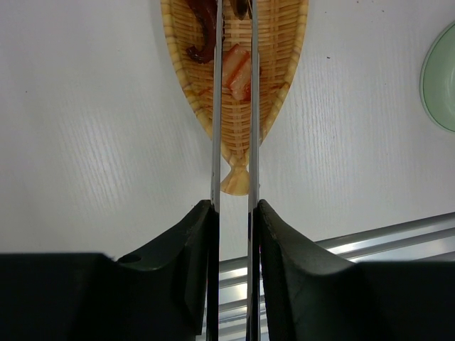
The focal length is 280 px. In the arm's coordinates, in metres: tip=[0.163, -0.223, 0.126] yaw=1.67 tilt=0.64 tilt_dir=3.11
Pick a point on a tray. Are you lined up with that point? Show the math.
Tray: pixel (284, 42)
Going straight down, the gripper lands at: (225, 177)
Error right in the picture ≈ 0.049 m
Error up in the picture ≈ 0.100 m
Picture right, in the arm's axes = (cos(yaw), sin(yaw)) = (cos(1.67), sin(1.67)) = (-0.099, 0.995)
Picture up, in the arm's axes = (-sin(yaw), cos(yaw)) = (-0.995, -0.099)
Move = error right × picture right + error up × picture up = 0.049 × (-0.099, 0.995) + 0.100 × (-0.995, -0.099) = (-0.104, 0.039) m
New position = tip + move = (0.163, -0.223) + (-0.104, 0.039) = (0.059, -0.184) m
Length of the move = √((-0.104)² + 0.039²) = 0.111 m
Lined up (within 0.02 m)? 0.111 ≥ 0.02, so no
